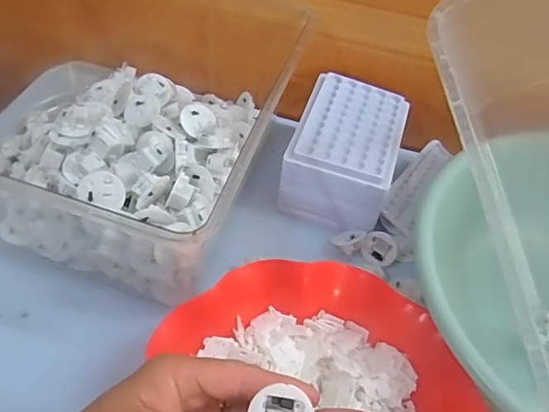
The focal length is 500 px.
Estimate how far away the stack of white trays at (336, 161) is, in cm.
48.9
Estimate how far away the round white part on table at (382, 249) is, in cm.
46.1
